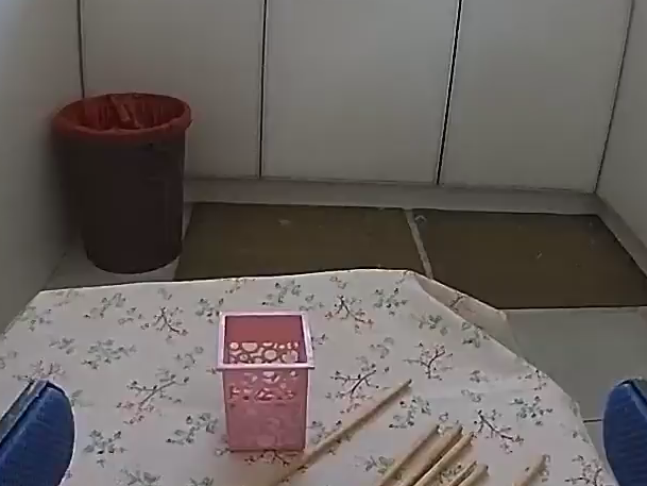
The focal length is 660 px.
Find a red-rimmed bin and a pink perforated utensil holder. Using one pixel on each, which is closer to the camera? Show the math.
Red-rimmed bin: at (120, 147), depth ≈ 111.2 cm
Pink perforated utensil holder: at (268, 376), depth ≈ 50.8 cm
Compare the depths: 50.8 < 111.2
Closer to the camera: pink perforated utensil holder
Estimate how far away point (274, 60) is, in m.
1.35
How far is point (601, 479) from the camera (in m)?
0.53
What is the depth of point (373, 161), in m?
1.48
